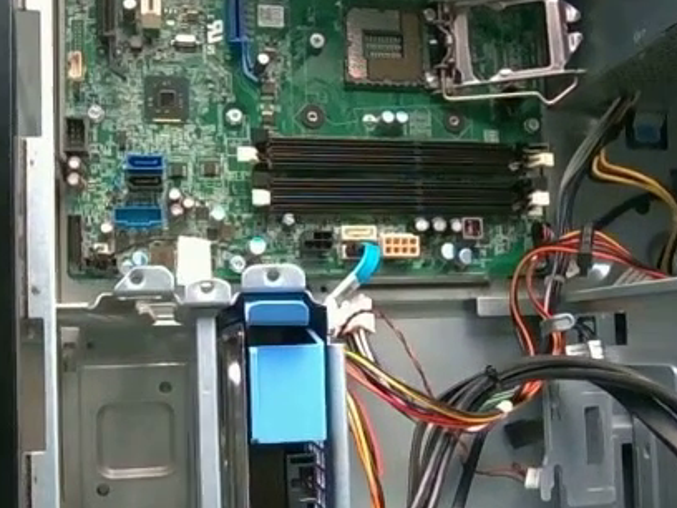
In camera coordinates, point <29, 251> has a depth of 15.8 cm.
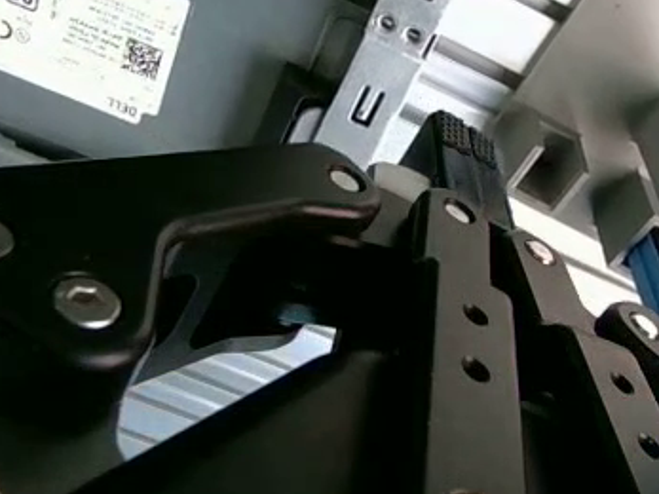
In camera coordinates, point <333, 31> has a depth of 19.7 cm.
